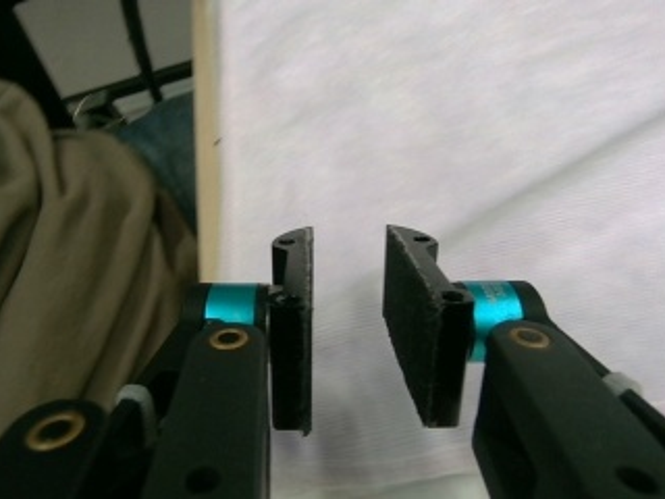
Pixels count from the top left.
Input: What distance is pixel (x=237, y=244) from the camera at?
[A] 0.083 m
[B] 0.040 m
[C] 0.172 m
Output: [C] 0.172 m
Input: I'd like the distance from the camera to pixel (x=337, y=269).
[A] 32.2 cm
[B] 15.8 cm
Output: [B] 15.8 cm
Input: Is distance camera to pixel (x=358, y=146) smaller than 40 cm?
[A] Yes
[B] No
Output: [A] Yes
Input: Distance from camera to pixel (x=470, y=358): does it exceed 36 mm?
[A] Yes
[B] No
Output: [A] Yes
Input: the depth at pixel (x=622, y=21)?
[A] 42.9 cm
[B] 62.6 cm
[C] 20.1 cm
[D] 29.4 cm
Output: [C] 20.1 cm
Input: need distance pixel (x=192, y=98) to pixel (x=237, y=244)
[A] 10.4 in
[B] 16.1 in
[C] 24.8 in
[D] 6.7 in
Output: [A] 10.4 in
